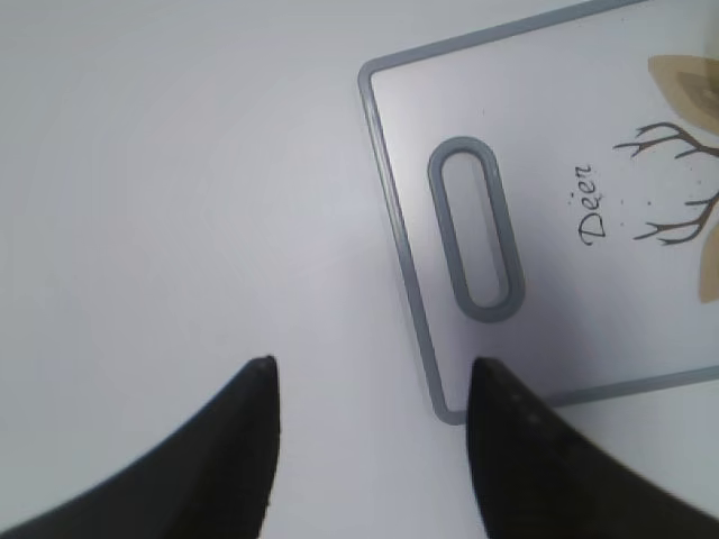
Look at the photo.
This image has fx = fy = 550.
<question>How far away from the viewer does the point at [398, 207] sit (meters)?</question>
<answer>About 0.330 meters.</answer>
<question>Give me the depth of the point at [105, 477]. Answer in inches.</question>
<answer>About 14.6 inches.</answer>
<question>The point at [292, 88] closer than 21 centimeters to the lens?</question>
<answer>No.</answer>
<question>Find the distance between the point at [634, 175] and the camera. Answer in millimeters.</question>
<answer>About 312 millimeters.</answer>
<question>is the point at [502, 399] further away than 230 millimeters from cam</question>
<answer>No.</answer>
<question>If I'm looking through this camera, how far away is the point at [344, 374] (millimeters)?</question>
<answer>About 347 millimeters.</answer>
